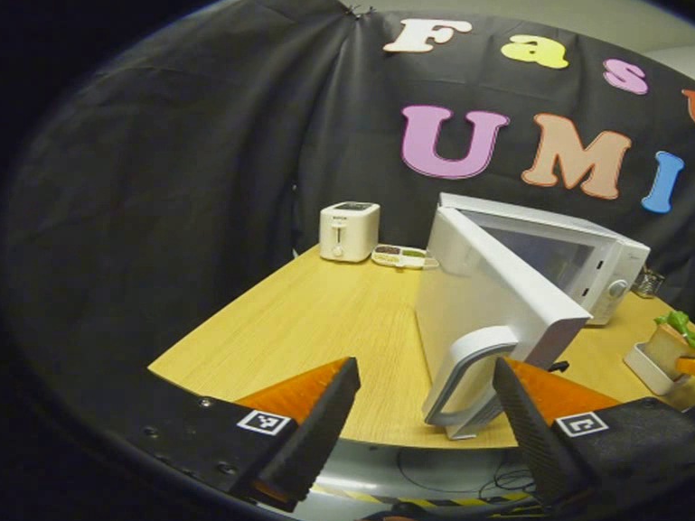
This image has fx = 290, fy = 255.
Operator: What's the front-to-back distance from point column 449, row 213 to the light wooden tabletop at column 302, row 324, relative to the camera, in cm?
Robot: roughly 11.1 cm
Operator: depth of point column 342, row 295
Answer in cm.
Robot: roughly 56.8 cm
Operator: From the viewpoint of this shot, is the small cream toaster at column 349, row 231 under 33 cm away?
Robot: nope
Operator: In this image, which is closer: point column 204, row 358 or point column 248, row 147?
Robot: point column 204, row 358
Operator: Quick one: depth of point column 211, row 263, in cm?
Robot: roughly 70.7 cm
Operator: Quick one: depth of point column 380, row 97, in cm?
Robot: roughly 71.8 cm
